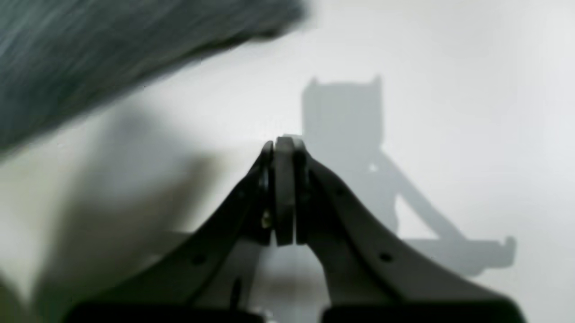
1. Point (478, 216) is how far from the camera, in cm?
approx. 13.0 cm
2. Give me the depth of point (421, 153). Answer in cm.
approx. 13.1 cm
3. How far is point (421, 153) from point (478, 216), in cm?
approx. 4.5 cm
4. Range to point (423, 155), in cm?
approx. 13.1 cm
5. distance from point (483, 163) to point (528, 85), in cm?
approx. 4.7 cm
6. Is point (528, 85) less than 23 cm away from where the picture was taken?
yes
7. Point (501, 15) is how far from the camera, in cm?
approx. 12.8 cm
